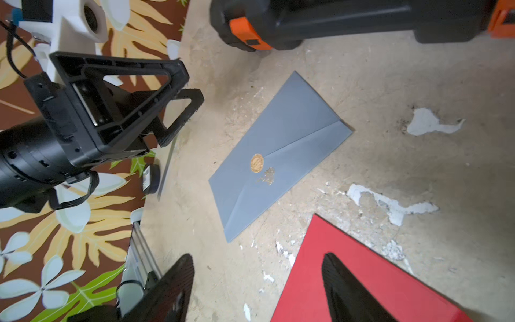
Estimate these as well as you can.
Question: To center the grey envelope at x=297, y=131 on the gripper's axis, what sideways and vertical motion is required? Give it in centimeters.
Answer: Right by 4.8 centimeters / up by 2.1 centimeters.

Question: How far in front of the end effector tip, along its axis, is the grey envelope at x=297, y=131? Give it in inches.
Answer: 5.7 inches.

